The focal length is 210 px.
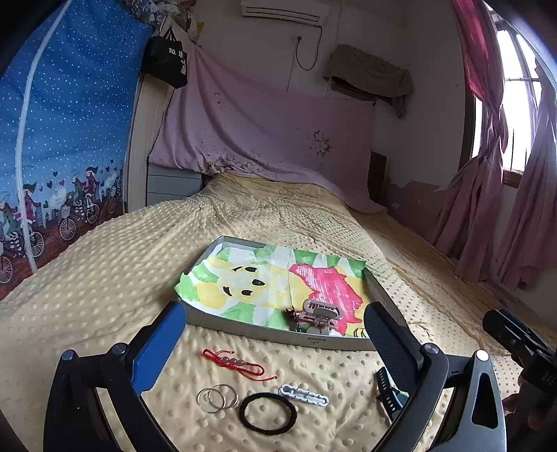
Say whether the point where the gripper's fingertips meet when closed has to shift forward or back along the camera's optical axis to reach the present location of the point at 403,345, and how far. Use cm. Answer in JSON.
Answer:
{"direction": "back", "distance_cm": 6.5}

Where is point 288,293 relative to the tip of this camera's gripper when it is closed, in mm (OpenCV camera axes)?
(24, 55, 238)

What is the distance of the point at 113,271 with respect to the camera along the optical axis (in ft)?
0.908

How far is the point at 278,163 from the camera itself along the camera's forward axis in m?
1.439

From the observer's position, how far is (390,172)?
1.670 metres

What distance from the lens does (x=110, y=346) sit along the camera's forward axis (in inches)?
6.52

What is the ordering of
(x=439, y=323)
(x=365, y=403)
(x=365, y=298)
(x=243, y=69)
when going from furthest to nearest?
(x=243, y=69), (x=439, y=323), (x=365, y=298), (x=365, y=403)

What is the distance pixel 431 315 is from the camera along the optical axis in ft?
1.536

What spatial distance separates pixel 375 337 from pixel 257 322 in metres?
0.216

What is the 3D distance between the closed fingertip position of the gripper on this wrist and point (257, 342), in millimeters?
147

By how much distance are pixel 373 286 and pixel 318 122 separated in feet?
5.161

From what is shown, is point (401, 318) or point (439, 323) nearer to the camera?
point (401, 318)

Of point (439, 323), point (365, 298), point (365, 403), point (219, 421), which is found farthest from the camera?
point (439, 323)

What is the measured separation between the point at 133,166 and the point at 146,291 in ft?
3.981

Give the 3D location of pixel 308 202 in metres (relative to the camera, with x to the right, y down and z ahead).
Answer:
(0.176, -0.213, 1.118)

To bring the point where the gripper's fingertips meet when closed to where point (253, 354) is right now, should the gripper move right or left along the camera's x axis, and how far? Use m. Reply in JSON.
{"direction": "left", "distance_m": 0.025}

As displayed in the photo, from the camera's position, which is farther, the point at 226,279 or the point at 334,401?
the point at 226,279

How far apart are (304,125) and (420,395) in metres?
1.820

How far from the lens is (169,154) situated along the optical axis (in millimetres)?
1215

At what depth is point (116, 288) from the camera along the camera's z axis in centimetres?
25.2

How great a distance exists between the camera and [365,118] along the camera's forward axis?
1539 mm

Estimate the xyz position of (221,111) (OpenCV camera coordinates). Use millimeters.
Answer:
(-409, -1000, 1382)

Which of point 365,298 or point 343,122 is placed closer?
point 365,298

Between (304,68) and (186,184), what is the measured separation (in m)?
1.407

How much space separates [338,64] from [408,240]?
1.519 m

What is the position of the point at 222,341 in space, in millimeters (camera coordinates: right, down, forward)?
(-63, 120, 234)

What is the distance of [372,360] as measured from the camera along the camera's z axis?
9.54 inches
